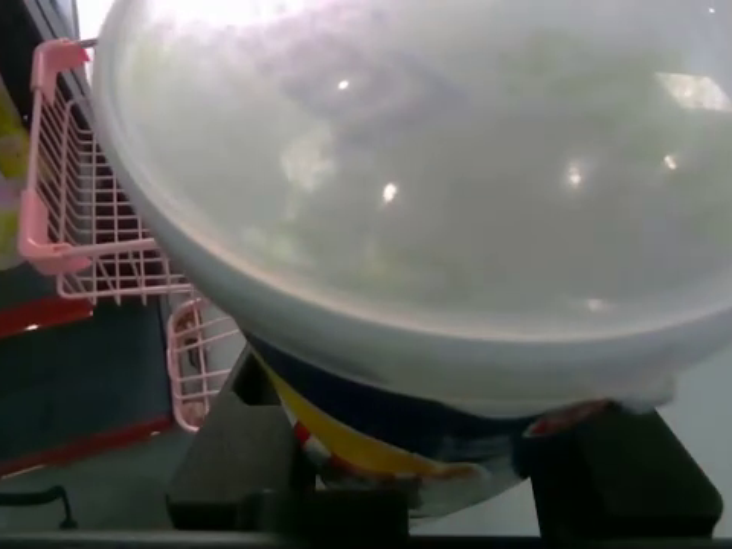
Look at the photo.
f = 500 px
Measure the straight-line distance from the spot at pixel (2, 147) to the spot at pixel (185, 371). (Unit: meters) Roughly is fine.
0.54 m
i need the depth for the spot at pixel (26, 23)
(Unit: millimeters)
The spot at pixel (26, 23) sits about 616 mm away.
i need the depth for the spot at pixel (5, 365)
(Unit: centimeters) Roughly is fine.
The depth is 96 cm.
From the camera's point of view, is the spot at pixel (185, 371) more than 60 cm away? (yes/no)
Yes
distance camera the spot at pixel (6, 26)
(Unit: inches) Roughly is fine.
Roughly 24 in from the viewpoint.
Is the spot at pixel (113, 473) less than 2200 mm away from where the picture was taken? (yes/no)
Yes
